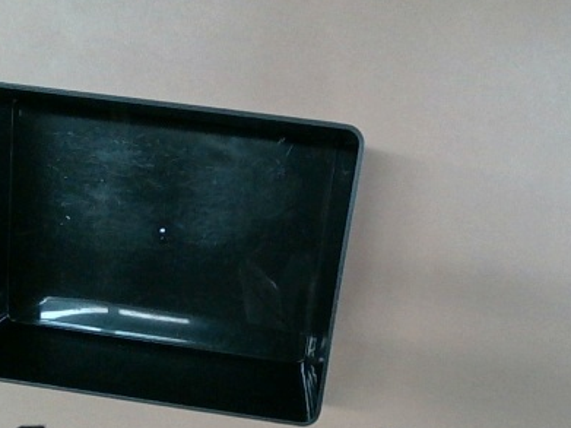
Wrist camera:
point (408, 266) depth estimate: 53 centimeters
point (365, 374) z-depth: 55 centimeters
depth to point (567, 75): 50 centimeters
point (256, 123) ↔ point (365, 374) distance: 26 centimeters
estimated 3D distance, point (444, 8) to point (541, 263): 25 centimeters
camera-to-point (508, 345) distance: 54 centimeters
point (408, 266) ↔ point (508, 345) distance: 12 centimeters
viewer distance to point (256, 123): 49 centimeters
